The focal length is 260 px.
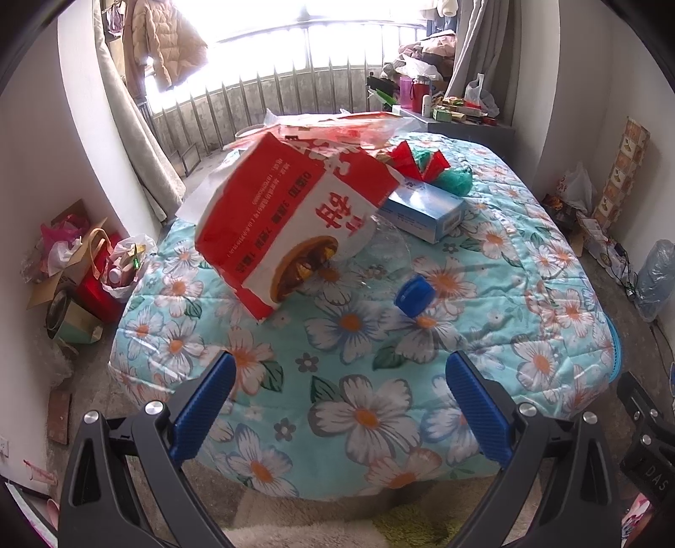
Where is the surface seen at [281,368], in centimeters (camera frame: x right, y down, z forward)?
(-4.5, 6.7, 19.4)

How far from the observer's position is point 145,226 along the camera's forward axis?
1047mm

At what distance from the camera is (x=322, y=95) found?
1767 millimetres

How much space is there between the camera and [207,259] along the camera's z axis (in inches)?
7.26

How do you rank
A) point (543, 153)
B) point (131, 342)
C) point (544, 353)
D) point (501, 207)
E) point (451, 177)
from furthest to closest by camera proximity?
point (543, 153), point (501, 207), point (451, 177), point (131, 342), point (544, 353)

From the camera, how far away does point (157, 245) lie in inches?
43.69

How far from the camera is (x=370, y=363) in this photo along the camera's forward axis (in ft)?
0.629

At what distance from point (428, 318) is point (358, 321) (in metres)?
0.061

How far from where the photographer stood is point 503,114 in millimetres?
1017

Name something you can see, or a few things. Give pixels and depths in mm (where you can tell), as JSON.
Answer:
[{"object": "blue carton", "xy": [426, 211], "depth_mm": 250}, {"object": "flowered quilt", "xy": [380, 413], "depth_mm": 163}, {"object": "clear bottle", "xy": [384, 253]}]

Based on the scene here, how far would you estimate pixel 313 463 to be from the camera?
0.483ft

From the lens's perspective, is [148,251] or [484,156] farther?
[148,251]

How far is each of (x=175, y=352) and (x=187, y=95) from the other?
2.377 metres

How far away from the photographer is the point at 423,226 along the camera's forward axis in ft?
0.843

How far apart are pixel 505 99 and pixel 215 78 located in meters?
2.113

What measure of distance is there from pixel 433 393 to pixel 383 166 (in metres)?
0.167

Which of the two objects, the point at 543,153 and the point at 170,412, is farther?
the point at 543,153

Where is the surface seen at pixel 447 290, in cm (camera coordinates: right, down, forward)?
(10.3, 0.6, 22.9)
